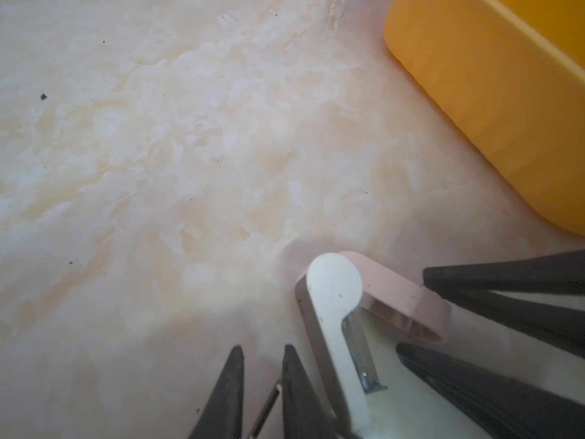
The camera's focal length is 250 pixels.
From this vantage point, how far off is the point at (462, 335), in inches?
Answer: About 5.6 in.
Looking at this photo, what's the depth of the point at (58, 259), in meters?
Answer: About 0.119 m.
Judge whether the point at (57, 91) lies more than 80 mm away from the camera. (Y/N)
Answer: Y.
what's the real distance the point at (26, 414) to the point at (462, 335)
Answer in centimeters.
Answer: About 21.4 cm.
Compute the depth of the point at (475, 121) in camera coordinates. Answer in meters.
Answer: About 0.183 m.
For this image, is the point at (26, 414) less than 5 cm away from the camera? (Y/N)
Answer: N.
